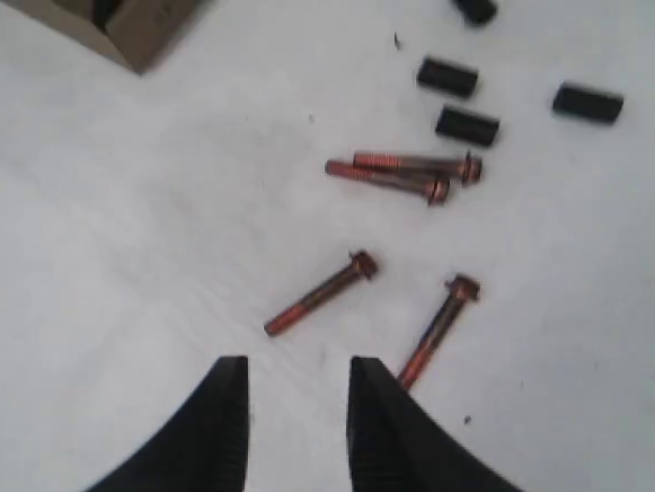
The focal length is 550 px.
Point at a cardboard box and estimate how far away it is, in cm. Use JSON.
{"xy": [127, 31], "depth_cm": 36.7}
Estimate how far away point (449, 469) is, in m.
0.07
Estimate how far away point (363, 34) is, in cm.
39.5
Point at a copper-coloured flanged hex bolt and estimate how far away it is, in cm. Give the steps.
Location: (363, 268)
Edge pixels: (267, 323), (372, 259)
Span in the image = sqrt((372 - 267)**2 + (323 - 259)**2) = 123 px
Real span ~ 7.2 cm
Distance = focal length * real span / span in the image = 550 * 7.2 / 123 = 32.2 cm
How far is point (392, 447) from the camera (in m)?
0.08
